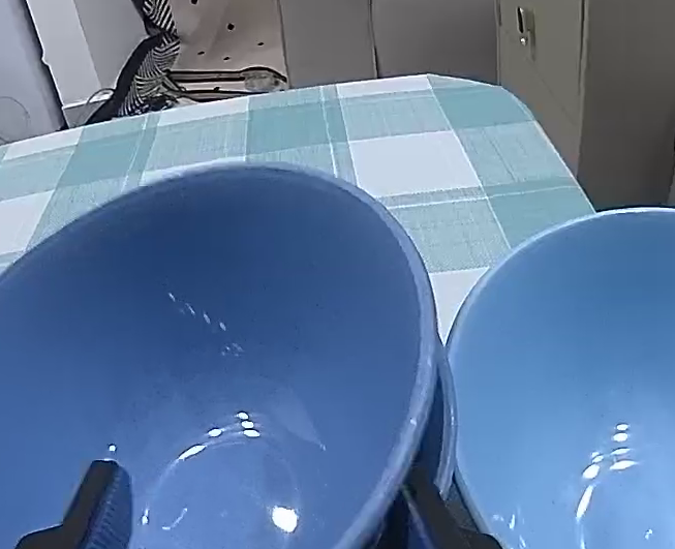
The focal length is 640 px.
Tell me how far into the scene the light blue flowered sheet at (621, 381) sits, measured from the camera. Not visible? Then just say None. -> None
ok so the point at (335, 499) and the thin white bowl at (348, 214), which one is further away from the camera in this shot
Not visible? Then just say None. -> None
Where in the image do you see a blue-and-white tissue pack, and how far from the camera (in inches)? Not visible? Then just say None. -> None
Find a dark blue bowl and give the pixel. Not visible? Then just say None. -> (186, 393)
